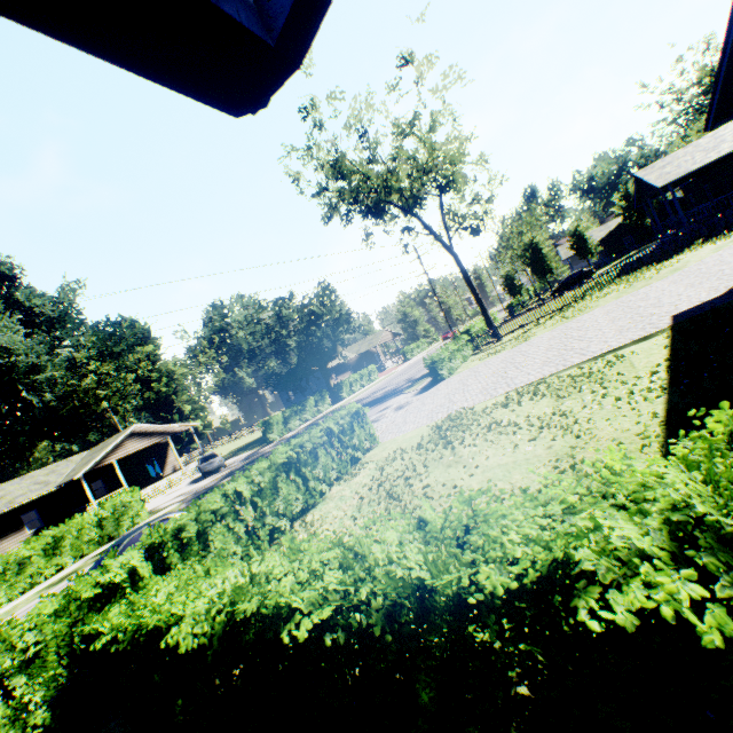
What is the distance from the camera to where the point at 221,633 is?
3852mm

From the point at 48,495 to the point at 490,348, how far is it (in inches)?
1526

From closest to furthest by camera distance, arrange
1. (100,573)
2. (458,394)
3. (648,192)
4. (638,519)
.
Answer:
(638,519) < (100,573) < (458,394) < (648,192)

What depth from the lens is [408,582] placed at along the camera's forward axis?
9.14 ft

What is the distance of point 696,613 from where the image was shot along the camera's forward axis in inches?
70.8

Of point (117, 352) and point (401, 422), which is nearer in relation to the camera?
point (401, 422)

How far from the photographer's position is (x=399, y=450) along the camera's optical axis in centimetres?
1197

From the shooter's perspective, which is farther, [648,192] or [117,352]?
[117,352]

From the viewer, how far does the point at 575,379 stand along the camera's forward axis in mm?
9781

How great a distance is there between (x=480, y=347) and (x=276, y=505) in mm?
23895

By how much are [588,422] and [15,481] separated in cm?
4499

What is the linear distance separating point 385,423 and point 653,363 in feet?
40.7

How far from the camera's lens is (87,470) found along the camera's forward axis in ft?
97.0

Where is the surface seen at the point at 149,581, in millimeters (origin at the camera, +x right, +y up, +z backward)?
(-4199, -4154, -7090)

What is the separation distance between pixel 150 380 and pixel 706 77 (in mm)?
84114

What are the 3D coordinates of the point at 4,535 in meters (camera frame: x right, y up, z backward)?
(-27.86, -12.99, -28.17)

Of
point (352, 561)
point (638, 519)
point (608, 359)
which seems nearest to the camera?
point (638, 519)

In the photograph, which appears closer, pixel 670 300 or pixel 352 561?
pixel 352 561

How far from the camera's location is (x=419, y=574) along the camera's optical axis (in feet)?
8.78

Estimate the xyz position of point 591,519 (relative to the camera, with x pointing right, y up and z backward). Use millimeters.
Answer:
(1290, -877, -2102)

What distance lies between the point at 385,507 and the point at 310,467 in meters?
3.84

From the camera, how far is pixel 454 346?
2634 cm

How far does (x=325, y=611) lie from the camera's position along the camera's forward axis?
3.01 meters
